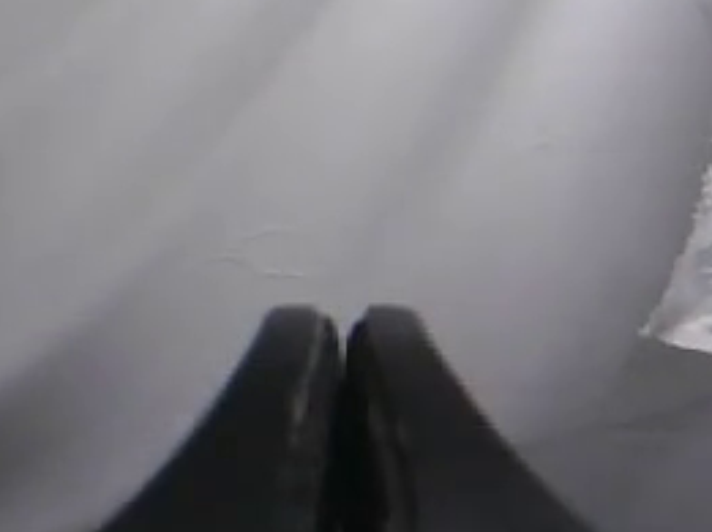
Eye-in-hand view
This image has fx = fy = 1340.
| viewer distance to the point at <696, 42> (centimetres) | 100.3 |
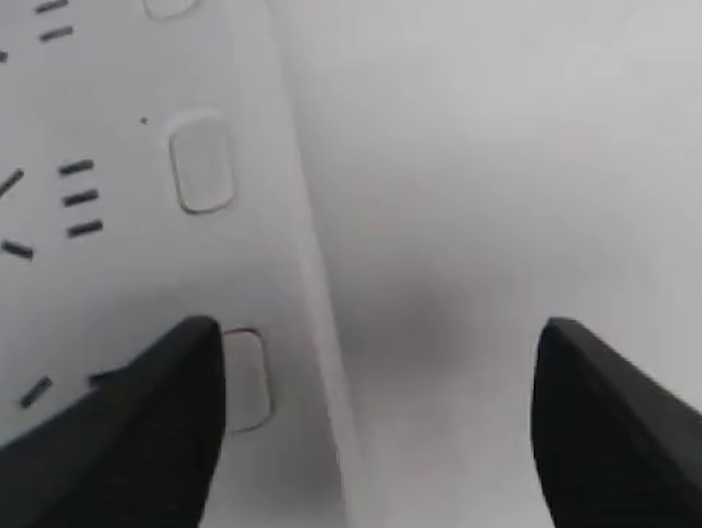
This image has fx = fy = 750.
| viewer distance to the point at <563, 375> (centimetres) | 10.7 |
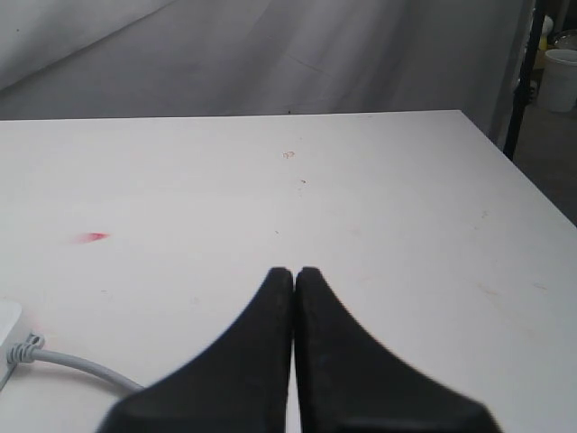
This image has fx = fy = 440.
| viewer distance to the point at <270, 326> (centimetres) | 8.5 |
